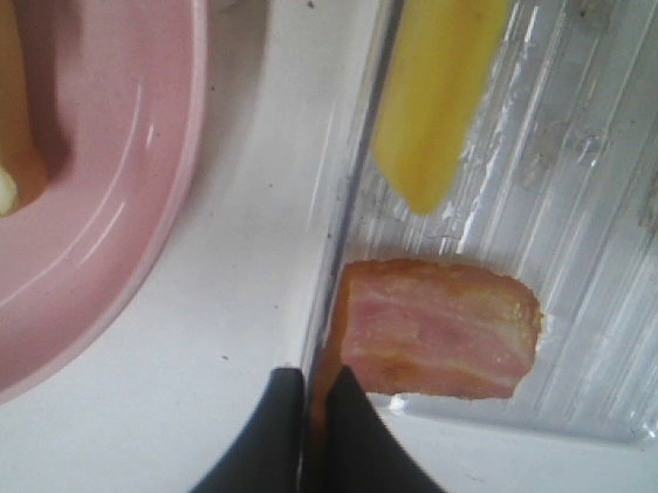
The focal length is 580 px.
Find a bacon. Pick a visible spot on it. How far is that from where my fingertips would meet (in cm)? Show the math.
Where the fingertips would meet: at (310, 411), depth ≈ 12.0 cm
Bacon: at (430, 328), depth ≈ 17.0 cm
Forward = object depth − fingertip depth = 17.0 − 12.0 = 5.0 cm
Right of the fingertips ≈ 3.5 cm
Down from the fingertips ≈ -1.1 cm
Straight-line distance = √(forward² + right² + down²) = √(5.0² + 3.5² + (-1.1)²) = 6.2 cm
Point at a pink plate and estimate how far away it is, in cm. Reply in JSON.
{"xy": [32, 281], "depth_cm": 16.2}
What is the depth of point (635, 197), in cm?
16.4
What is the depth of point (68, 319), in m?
0.152
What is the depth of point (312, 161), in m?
0.157
